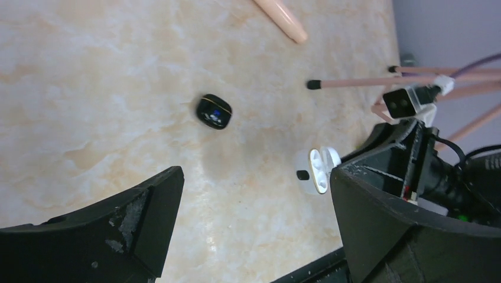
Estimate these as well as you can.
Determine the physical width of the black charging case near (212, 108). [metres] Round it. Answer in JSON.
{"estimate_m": 0.05}
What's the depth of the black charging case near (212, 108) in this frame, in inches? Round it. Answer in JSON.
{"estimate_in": 15}
